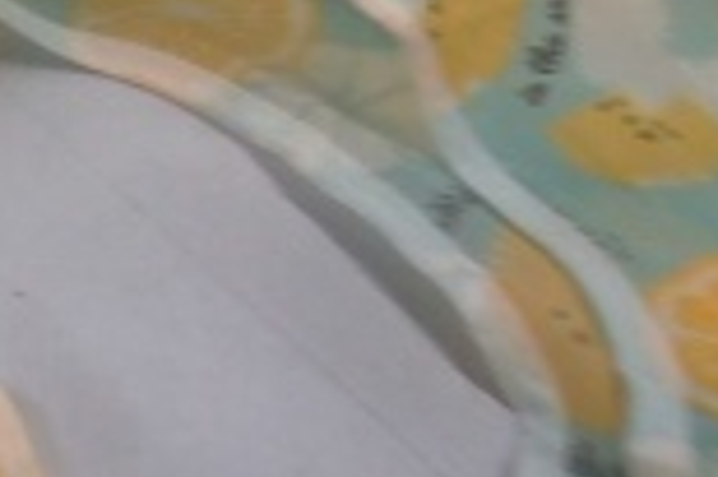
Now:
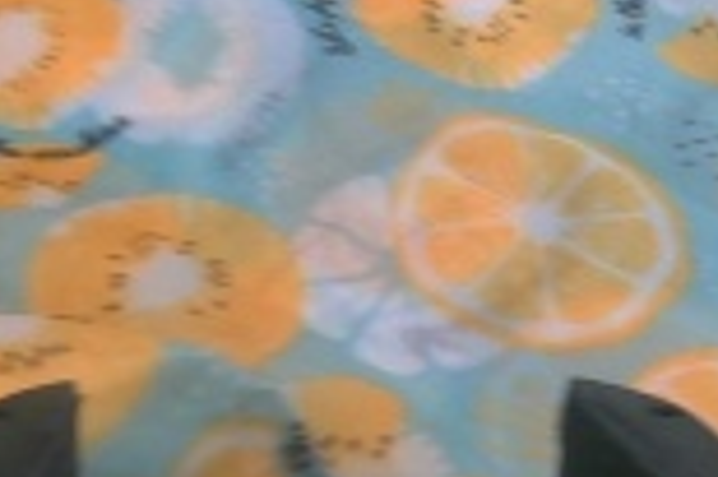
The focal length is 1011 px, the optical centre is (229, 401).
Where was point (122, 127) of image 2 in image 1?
out of view
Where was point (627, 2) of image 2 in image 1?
out of view
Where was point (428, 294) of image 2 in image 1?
out of view
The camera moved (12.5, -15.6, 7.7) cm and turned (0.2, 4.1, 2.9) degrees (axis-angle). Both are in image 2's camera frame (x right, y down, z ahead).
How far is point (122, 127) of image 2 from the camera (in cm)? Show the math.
Same point in image 1: out of view, so can't triangulate
Depth by eye ≈ 19.5 cm
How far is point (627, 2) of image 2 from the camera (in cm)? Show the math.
Same point in image 1: out of view, so can't triangulate
Depth by eye ≈ 19.9 cm
